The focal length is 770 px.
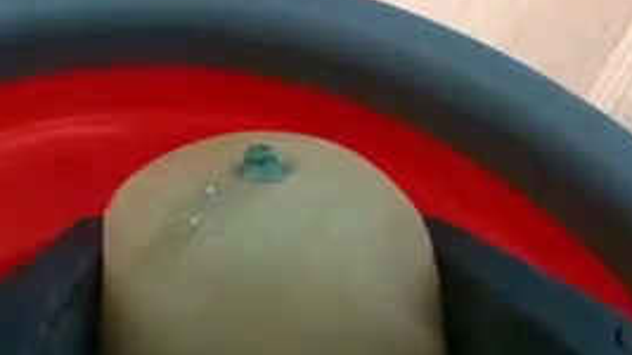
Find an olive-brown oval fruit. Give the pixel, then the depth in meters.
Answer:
(271, 304), 0.084 meters

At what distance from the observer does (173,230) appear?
0.09 metres

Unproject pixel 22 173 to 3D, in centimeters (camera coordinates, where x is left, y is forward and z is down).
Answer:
(5.0, 12.5, 0.0)

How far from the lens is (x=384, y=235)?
0.09m

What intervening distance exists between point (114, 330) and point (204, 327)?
0.01 m

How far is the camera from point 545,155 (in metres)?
0.11

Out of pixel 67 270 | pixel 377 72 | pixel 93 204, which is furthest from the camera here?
pixel 93 204

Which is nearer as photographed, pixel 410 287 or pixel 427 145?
pixel 410 287

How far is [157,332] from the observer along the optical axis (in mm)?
85

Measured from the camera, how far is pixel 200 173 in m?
0.09

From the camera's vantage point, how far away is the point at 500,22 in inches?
13.83

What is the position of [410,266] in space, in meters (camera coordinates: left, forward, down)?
(-0.011, 0.095, 0.010)

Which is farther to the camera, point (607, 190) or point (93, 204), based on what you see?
point (93, 204)

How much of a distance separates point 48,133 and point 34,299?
51 mm

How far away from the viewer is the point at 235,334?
8.4cm

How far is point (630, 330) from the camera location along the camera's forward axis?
0.08 metres

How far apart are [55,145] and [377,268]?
0.06m

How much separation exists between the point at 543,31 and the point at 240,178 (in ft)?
0.95
